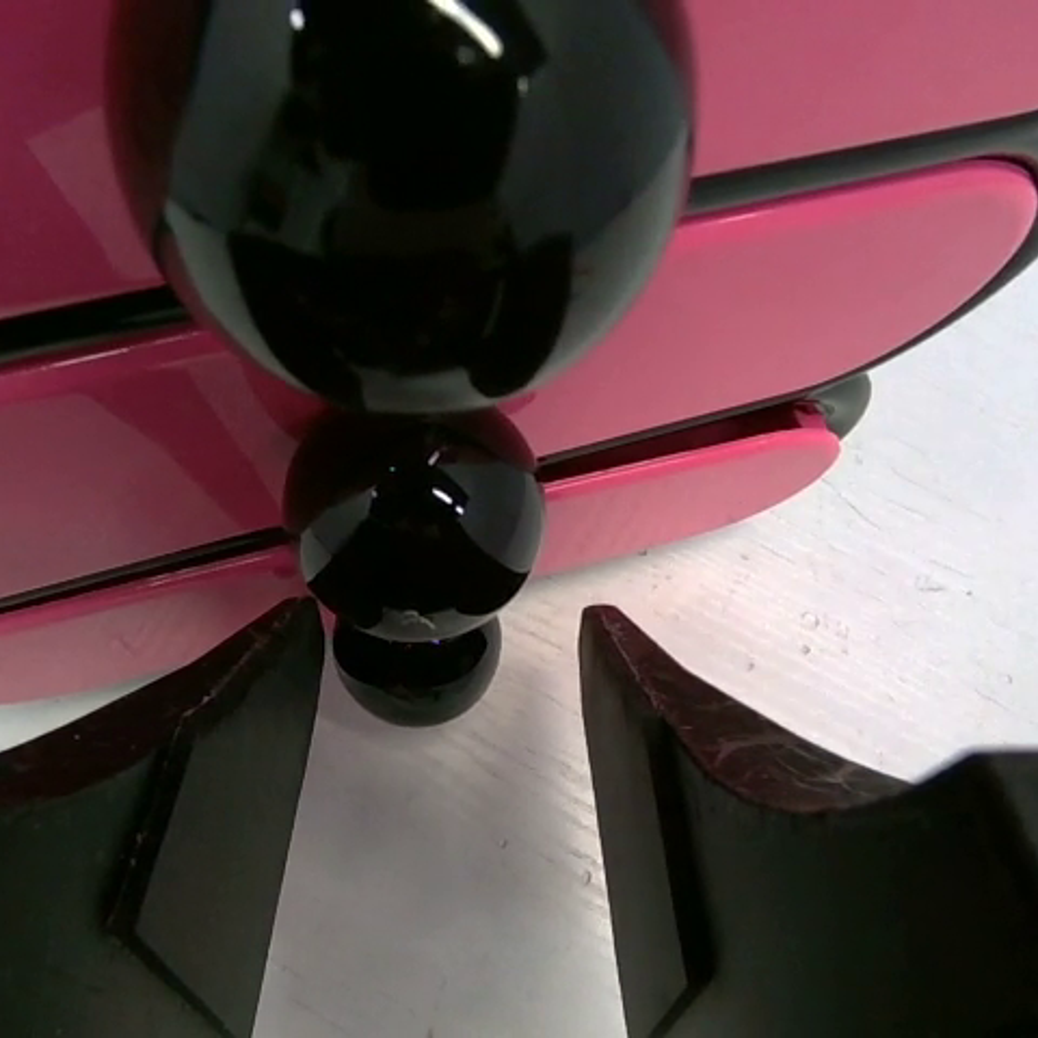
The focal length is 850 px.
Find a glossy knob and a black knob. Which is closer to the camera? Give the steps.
Glossy knob: at (414, 200), depth ≈ 4.2 cm
Black knob: at (409, 682), depth ≈ 14.2 cm
Compare the depths: 4.2 < 14.2
Closer to the camera: glossy knob
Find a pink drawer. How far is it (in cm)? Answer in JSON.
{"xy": [40, 474], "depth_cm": 8.9}
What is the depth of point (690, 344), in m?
0.108
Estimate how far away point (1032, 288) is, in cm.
23.7
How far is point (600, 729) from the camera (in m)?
0.118
